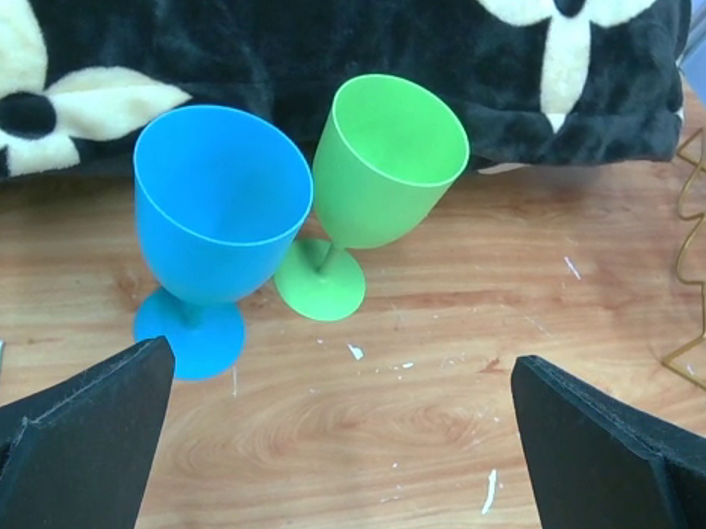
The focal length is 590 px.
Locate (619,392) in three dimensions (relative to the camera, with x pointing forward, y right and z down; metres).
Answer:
(0.504, 0.228, 0.110)

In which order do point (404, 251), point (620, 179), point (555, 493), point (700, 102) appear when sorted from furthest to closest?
point (700, 102) > point (620, 179) > point (404, 251) > point (555, 493)

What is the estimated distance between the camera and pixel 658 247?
0.63 meters

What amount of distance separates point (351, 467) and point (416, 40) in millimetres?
284

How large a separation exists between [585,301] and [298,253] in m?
0.28

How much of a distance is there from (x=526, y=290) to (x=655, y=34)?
0.22 meters

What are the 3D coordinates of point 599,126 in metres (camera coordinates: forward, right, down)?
(0.452, 0.186, -0.104)

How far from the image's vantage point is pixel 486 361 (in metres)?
0.47

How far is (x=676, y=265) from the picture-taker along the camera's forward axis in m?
0.62

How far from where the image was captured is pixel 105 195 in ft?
1.44

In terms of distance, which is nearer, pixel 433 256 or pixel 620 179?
pixel 433 256

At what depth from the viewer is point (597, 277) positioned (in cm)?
57.4

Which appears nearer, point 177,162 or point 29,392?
point 177,162

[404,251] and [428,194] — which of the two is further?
[404,251]

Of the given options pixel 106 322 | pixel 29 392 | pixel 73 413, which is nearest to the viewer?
pixel 73 413

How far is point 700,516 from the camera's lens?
0.233 ft

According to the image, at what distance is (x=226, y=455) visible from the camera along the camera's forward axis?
36.6cm

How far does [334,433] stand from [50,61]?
11.04 inches

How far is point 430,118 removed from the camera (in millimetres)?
364

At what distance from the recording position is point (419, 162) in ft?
1.24

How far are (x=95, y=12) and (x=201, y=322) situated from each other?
0.655 ft

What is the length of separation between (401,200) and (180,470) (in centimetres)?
20.9

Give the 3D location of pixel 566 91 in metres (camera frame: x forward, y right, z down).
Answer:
(0.434, 0.154, -0.125)
